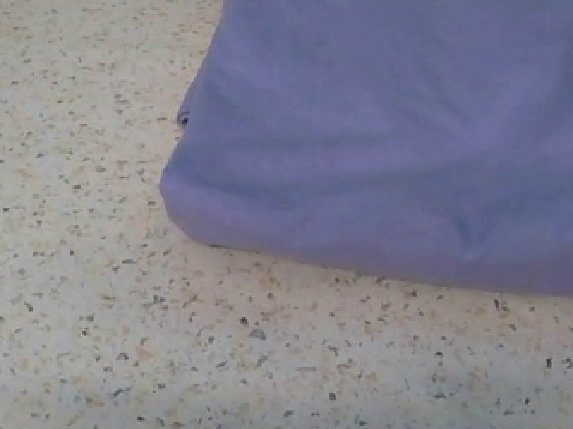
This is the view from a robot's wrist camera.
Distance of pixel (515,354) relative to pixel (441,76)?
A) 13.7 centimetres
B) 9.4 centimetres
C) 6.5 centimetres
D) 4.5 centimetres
A) 13.7 centimetres

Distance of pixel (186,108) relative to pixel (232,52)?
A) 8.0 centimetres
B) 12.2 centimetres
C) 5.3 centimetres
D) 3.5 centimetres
D) 3.5 centimetres

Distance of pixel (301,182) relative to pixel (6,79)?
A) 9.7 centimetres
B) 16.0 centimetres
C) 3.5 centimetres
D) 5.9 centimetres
B) 16.0 centimetres

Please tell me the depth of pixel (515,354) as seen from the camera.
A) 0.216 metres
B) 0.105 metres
A) 0.216 metres

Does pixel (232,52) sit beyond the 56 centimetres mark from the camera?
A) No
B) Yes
A) No

